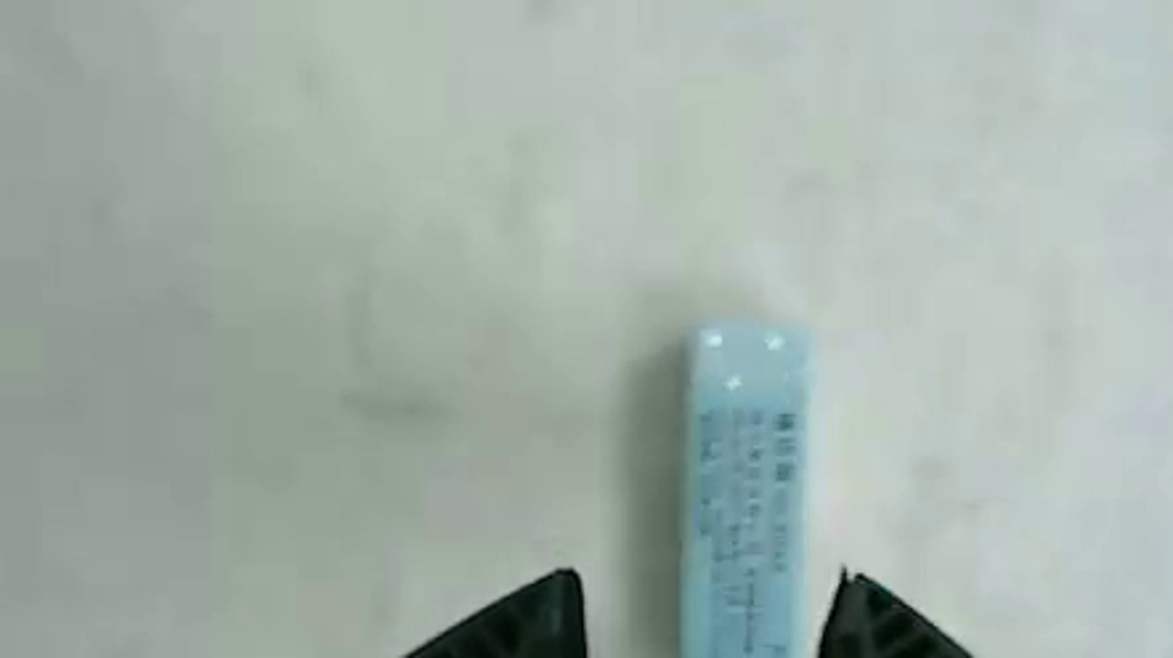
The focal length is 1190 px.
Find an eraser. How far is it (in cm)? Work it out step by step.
Pixel: (747, 441)
Edges: (683, 550), (802, 553)
Apparent span = √((802 - 683)² + (553 - 550)²) = 119 px
Real span ≈ 1.6 cm
Distance = focal length × real span / apparent span = 1190 × 1.6 / 119 = 16.0 cm
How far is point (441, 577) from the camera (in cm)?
17.3
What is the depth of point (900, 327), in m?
0.172
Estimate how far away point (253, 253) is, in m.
0.172
